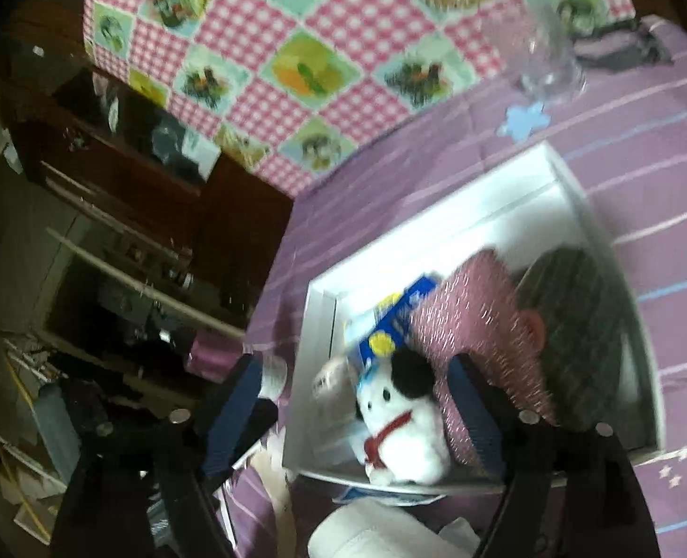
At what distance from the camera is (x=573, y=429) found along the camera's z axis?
0.242ft

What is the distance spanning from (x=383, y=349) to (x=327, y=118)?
0.395 metres

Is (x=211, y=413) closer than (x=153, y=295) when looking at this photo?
Yes

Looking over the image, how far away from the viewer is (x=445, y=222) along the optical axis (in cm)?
22.2

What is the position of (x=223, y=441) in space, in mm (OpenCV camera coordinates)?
(-36, 47, 70)

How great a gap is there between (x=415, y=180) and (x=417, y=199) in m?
0.036

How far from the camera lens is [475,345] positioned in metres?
0.110

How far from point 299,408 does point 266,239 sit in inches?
28.79

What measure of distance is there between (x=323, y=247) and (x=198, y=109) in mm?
360

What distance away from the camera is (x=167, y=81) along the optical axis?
0.353 meters

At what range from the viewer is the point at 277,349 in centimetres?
41.1

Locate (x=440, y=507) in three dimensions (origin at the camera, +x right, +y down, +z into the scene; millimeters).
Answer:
(59, 143, 132)

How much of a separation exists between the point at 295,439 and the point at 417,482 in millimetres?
143

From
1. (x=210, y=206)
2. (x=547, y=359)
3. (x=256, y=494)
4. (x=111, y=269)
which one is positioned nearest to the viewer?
(x=547, y=359)

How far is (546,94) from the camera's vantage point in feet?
0.614

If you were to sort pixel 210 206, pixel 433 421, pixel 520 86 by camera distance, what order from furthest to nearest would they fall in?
1. pixel 210 206
2. pixel 520 86
3. pixel 433 421

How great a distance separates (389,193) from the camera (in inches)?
14.13

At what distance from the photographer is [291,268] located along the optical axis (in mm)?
512

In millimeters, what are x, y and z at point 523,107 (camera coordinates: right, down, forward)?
(188, -182, 221)

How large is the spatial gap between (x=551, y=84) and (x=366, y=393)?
1.014ft

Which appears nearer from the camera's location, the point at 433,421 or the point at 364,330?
the point at 433,421

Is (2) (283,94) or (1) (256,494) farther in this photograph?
(2) (283,94)

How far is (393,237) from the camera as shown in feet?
0.798
